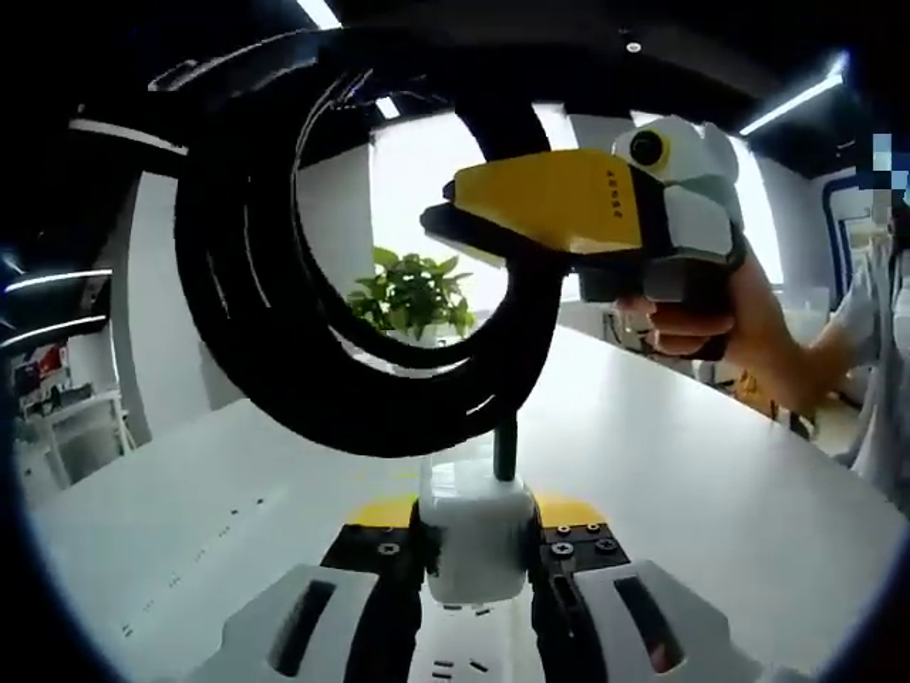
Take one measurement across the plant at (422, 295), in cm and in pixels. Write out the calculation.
Actual span ≈ 31.1 cm
Endpoints: (358, 288), (466, 301)
Span in pixels = √((466 - 358)² + (301 - 288)²) = 109 px
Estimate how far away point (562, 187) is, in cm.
6.1
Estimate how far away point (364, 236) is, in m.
2.114
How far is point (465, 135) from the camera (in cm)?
197.6
